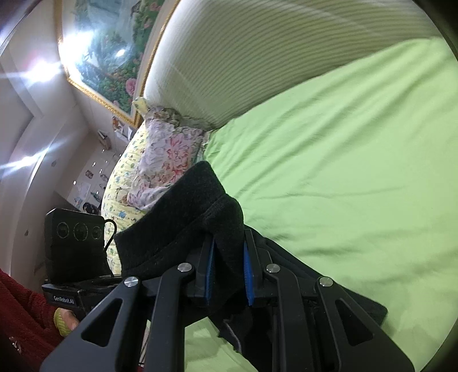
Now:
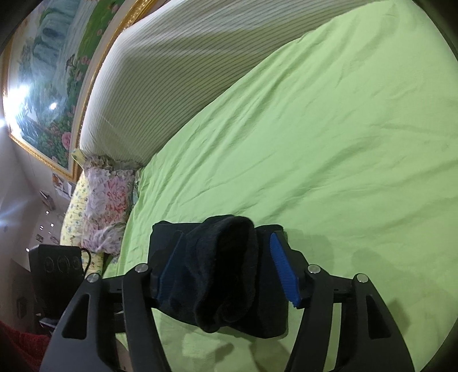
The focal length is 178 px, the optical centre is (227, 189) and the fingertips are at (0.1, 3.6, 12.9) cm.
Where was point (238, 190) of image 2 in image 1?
[345, 218]
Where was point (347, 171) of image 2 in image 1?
out of view
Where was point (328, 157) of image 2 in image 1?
out of view
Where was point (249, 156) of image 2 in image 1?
[369, 175]
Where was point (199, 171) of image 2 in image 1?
[292, 163]
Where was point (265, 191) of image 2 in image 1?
[383, 240]
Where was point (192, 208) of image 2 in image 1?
[273, 211]
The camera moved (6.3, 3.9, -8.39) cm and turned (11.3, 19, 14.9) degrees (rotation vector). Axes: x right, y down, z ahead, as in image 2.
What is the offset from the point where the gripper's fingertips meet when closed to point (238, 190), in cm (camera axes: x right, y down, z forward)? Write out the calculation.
In image 1: (345, 218)
Lens distortion: too large to triangulate
Estimated depth ≈ 28.0 cm
Right of the camera = (x - centre x) × depth / focal length = (238 - 227) × 28.0 / 178 = 1.7 cm
Down from the camera = (y - centre y) × depth / focal length = (190 - 189) × 28.0 / 178 = 0.2 cm
From the fingertips = (right, down, depth) - fingertips = (1.7, 0.2, 28.0) - (0.1, 3.6, 12.9) = (1.6, -3.4, 15.1) cm
Between the fingers? no
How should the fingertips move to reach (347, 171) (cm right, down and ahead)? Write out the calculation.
In image 1: out of view, so can't triangulate
Estimated depth ≈ 15.9 cm
Right of the camera ≈ 12.9 cm
Down from the camera ≈ -1.9 cm
From the fingertips = (right, down, depth) - fingertips = (12.9, -1.9, 15.9) - (0.1, 3.6, 12.9) = (12.8, -5.5, 3.0) cm
Between the fingers? no
